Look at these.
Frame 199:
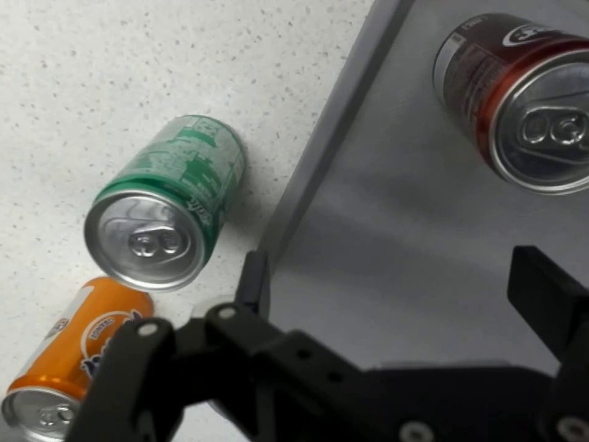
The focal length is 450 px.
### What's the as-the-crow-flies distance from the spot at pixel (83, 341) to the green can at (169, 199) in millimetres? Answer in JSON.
{"answer_mm": 152}

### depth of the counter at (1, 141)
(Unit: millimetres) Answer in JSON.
{"answer_mm": 293}

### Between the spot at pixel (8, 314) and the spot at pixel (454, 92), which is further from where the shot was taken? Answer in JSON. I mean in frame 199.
{"answer": "spot at pixel (8, 314)"}

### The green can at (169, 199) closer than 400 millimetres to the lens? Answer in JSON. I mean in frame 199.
{"answer": true}

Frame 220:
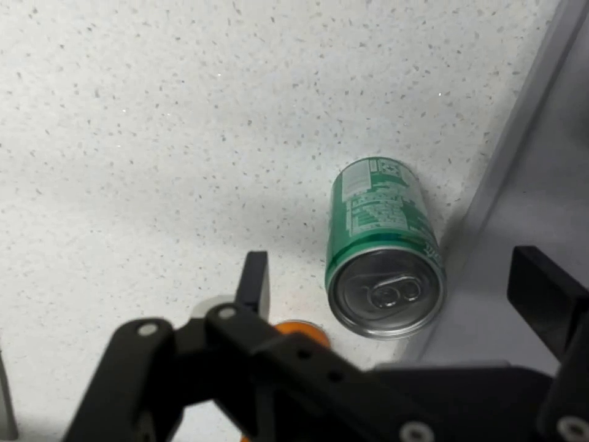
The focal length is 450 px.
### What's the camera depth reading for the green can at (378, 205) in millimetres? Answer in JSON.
{"answer_mm": 220}

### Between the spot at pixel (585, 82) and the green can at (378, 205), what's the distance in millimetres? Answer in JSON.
{"answer_mm": 139}

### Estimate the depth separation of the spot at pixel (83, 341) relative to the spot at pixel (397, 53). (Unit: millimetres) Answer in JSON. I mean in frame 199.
{"answer_mm": 40}

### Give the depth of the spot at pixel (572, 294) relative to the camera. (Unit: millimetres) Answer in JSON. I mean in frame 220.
{"answer_mm": 122}

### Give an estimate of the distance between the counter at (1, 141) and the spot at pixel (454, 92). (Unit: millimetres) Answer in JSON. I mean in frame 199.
{"answer_mm": 278}

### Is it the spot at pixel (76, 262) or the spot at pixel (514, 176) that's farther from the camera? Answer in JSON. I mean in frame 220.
{"answer": "spot at pixel (76, 262)"}

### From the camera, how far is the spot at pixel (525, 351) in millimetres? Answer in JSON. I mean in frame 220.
{"answer_mm": 345}

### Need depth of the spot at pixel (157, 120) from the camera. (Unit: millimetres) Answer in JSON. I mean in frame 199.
{"answer_mm": 279}

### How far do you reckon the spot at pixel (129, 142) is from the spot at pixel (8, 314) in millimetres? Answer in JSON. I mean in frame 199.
{"answer_mm": 199}

